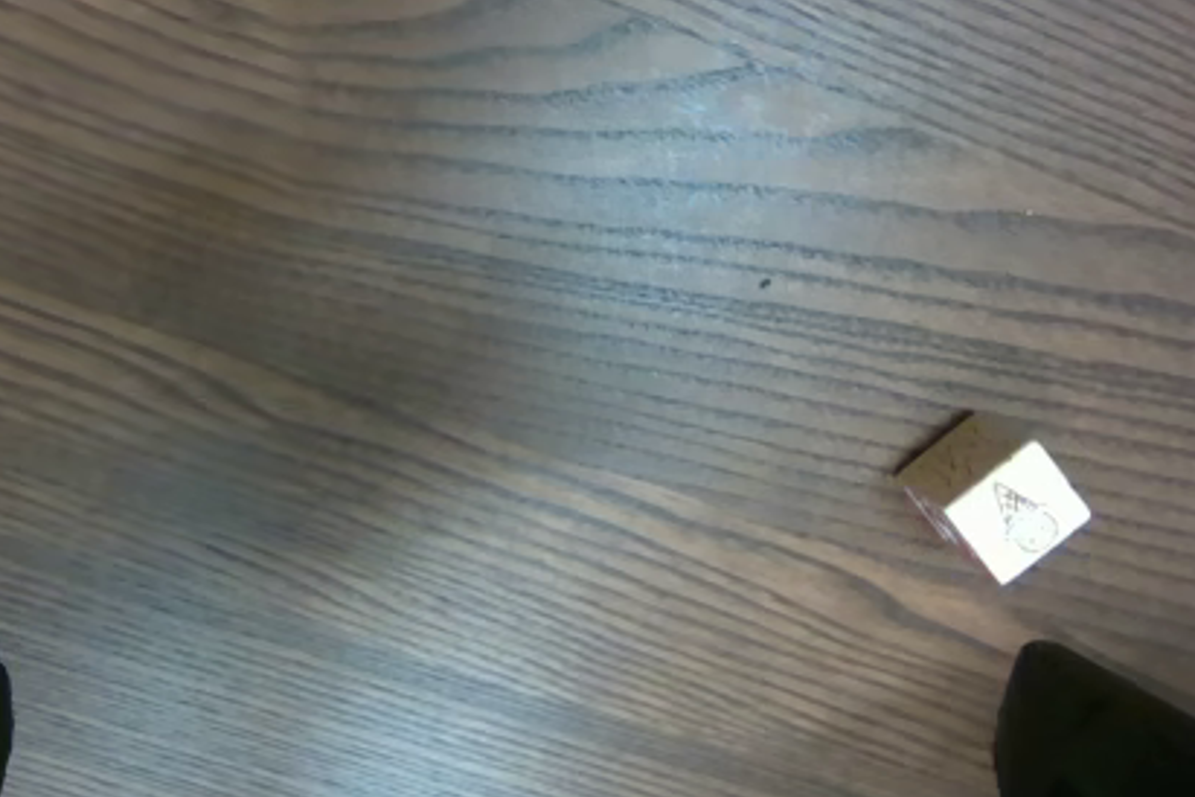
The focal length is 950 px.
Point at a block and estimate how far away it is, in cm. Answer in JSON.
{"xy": [992, 493], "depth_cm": 24.8}
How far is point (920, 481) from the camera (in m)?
0.27
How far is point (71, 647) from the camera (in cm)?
27.4
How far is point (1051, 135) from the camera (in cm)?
26.1
